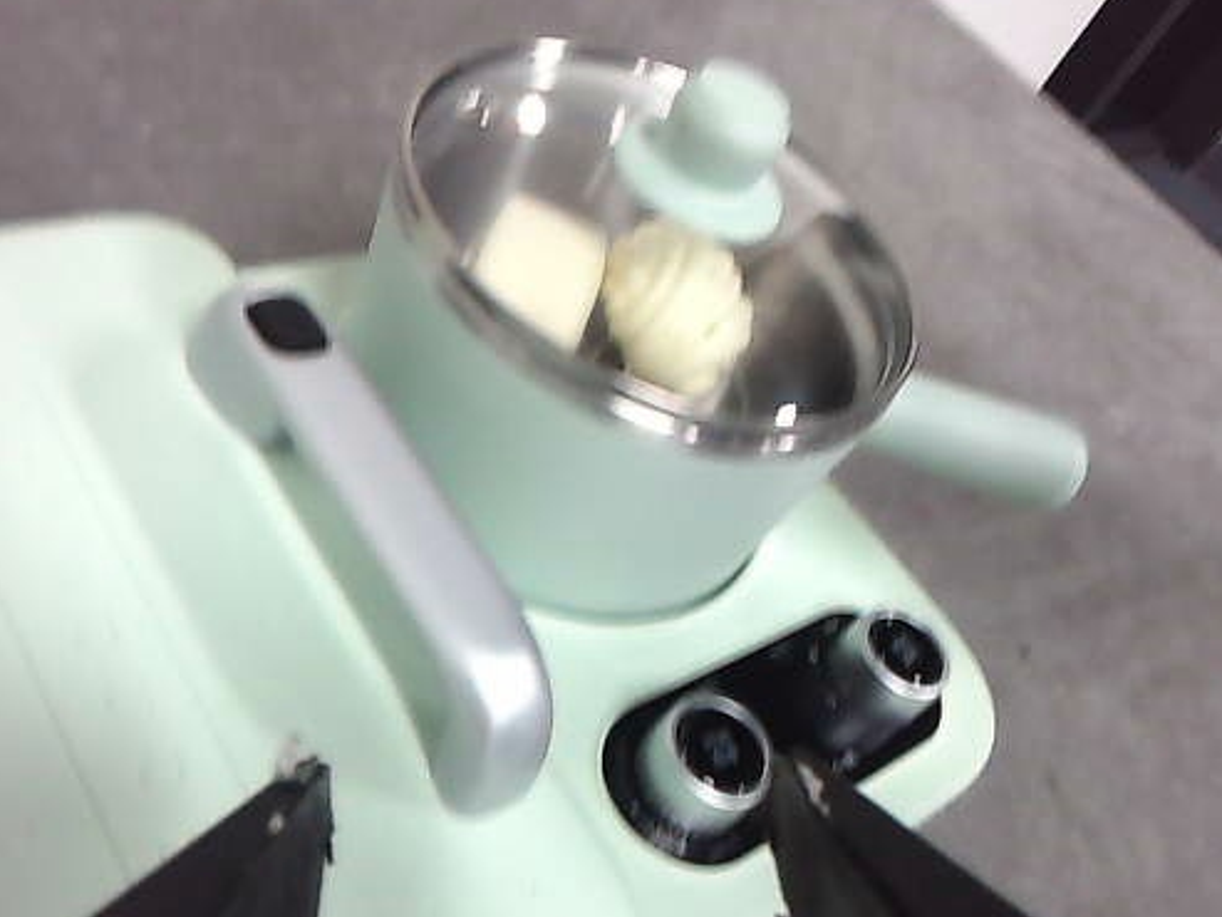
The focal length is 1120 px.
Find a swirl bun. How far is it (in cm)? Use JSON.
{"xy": [682, 303], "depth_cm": 32.5}
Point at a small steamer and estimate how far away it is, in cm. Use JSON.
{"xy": [611, 400], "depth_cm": 26.5}
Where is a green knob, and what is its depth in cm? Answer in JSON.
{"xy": [710, 147], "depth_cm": 29.0}
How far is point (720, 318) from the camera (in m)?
0.33
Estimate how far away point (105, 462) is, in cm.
27.3
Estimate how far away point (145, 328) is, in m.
0.30
